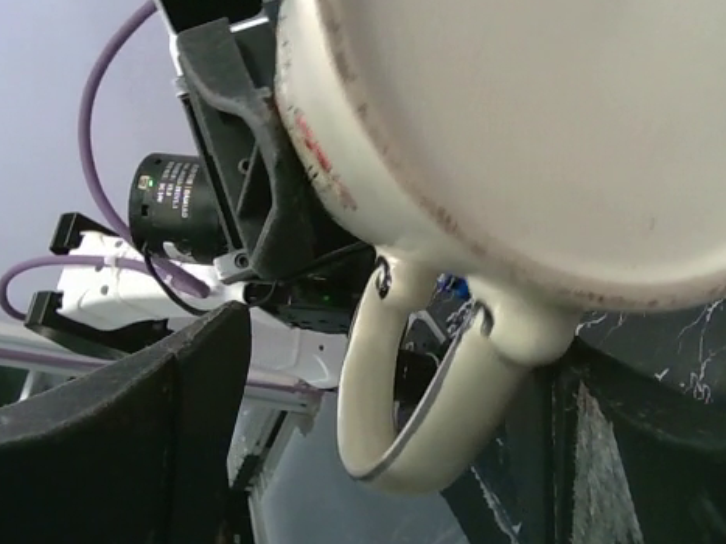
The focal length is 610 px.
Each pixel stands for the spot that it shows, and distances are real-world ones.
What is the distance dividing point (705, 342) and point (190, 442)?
0.44m

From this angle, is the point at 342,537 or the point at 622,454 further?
the point at 342,537

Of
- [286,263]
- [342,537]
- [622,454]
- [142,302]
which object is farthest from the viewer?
[342,537]

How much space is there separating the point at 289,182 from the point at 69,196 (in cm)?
75.7

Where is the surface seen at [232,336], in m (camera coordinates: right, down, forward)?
(-0.028, 0.014, 0.135)

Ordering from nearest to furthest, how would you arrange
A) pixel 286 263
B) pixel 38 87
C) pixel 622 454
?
1. pixel 622 454
2. pixel 286 263
3. pixel 38 87

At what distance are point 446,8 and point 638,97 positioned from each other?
0.107 ft

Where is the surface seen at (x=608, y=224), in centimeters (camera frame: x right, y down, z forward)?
(3.7, -0.7, 8.9)

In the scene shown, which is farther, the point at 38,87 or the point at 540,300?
the point at 38,87

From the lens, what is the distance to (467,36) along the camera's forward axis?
83 mm

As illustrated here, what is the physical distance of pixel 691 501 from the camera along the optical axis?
65 mm

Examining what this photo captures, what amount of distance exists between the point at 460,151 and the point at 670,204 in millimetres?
35

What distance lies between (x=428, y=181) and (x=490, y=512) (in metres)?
0.59

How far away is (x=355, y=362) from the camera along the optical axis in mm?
144

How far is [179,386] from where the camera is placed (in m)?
0.11

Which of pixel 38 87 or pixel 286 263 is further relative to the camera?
pixel 38 87

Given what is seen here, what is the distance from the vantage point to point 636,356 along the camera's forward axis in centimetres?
49.4

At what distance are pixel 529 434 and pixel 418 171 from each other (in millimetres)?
55

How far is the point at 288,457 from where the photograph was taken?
1.10m

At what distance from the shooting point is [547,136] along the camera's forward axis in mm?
87

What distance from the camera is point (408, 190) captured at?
0.270 ft

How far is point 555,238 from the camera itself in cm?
8.8

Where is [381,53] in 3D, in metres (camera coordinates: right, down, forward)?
(0.003, -0.029, 0.081)
